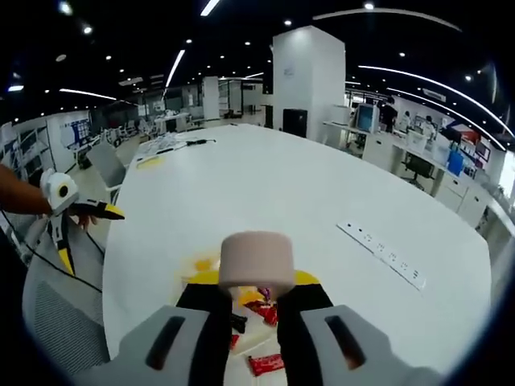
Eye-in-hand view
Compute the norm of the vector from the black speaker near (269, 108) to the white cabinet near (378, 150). 249.6cm
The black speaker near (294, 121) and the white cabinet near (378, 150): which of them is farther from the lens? the black speaker
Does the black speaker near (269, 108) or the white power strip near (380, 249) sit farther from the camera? the black speaker
